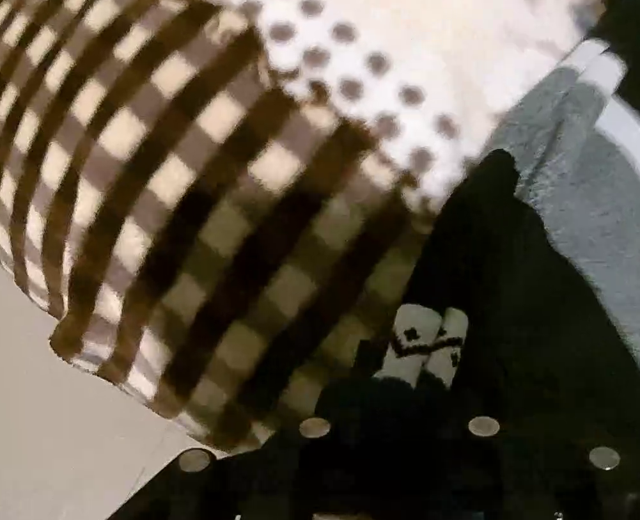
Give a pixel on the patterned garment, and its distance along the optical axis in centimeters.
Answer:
(429, 346), 12.7 centimeters

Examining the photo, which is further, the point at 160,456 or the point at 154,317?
the point at 160,456

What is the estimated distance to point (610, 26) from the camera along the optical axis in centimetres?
15.1

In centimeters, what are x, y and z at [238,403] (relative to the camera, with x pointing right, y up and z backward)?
(-3.2, -5.3, -13.7)

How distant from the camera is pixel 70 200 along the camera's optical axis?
126 millimetres

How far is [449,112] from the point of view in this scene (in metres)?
0.140

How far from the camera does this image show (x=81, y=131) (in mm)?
123

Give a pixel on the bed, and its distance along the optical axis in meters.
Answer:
[391,7], 0.139 meters

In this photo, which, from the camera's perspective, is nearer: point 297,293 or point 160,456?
point 297,293

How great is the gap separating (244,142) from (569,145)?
0.138 meters

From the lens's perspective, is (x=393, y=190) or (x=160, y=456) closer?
(x=393, y=190)

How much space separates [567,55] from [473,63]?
68 mm

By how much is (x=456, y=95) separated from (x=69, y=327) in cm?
18.6

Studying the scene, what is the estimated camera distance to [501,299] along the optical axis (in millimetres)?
140

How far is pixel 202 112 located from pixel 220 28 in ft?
0.121

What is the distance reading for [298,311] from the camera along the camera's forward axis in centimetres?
13.7

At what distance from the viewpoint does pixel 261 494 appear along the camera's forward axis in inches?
2.70

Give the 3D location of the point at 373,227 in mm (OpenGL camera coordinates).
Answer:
(19, 12, -139)

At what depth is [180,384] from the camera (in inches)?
5.37
